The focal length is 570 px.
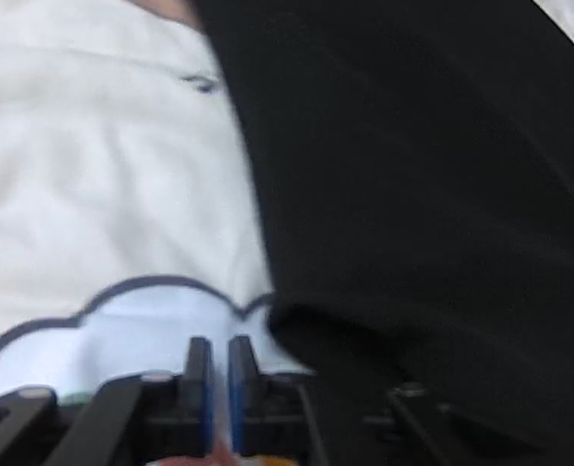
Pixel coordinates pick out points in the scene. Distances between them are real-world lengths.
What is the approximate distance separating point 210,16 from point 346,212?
4.29 inches

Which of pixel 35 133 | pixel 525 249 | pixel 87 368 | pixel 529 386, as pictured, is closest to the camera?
pixel 87 368

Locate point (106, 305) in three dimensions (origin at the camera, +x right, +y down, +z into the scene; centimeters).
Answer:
(-5.7, 2.3, 17.0)

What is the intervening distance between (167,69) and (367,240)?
0.356 feet

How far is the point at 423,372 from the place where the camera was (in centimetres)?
19.3

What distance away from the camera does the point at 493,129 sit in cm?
28.9

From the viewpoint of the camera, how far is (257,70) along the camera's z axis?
0.231m

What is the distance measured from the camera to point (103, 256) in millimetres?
177

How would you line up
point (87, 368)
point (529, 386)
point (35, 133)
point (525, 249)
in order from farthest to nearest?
point (525, 249) → point (529, 386) → point (35, 133) → point (87, 368)

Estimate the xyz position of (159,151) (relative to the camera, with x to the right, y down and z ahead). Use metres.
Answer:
(-0.048, -0.031, 0.205)

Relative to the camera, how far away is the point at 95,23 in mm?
219

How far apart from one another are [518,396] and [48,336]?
0.593ft

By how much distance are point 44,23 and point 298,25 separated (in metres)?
0.117

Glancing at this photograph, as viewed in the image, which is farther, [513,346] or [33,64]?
[513,346]

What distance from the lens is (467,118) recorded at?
11.16 inches

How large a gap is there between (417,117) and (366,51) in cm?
4.2

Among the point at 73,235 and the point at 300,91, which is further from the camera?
the point at 300,91

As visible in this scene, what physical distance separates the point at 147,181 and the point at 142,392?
116 mm

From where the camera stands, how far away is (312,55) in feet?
0.804

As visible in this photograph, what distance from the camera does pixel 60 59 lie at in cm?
20.3

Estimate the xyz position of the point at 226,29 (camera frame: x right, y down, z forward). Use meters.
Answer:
(-0.026, -0.090, 0.235)

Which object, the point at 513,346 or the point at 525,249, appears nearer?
the point at 513,346

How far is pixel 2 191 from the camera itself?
0.560ft
